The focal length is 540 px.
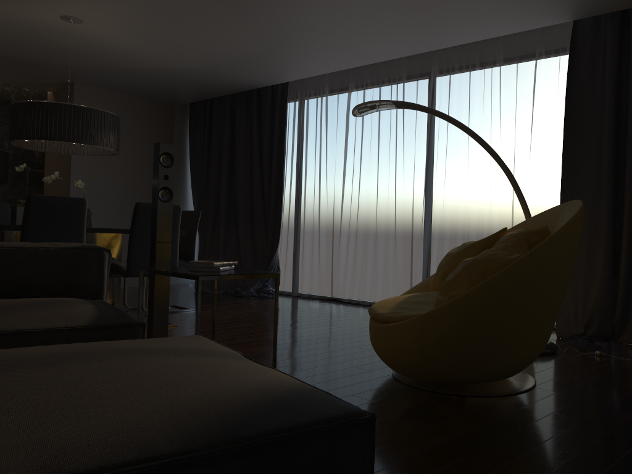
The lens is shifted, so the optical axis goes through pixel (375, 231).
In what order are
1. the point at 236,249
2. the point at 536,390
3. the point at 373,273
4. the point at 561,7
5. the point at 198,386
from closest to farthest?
1. the point at 198,386
2. the point at 536,390
3. the point at 561,7
4. the point at 373,273
5. the point at 236,249

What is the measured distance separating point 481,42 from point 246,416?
4.86 m

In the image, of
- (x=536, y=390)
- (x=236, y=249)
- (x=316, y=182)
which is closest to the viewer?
(x=536, y=390)

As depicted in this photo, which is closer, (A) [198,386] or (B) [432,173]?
(A) [198,386]

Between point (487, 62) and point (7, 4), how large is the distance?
409 centimetres

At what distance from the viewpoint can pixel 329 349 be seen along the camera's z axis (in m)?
3.63

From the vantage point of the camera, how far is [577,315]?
14.0ft

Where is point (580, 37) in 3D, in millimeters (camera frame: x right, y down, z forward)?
(1648, -1557, 4365)

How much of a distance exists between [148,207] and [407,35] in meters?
2.55

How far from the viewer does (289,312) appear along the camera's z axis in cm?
529

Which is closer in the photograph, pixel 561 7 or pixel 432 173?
pixel 561 7

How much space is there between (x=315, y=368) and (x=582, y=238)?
243cm

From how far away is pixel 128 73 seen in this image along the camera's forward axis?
608 cm

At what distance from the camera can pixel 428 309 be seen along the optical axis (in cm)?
267

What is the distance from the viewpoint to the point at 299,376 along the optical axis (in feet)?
9.53

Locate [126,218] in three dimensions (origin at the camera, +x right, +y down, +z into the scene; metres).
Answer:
(-3.24, -0.17, 7.06)

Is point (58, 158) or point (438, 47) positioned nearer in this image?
point (438, 47)

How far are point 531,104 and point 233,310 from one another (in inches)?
135

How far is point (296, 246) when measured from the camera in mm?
6654

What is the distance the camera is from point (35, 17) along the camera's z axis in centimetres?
454

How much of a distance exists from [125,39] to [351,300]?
135 inches

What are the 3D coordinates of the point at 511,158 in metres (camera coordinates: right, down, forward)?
(1.26, -0.67, 5.02)

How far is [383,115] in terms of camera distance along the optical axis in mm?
5908
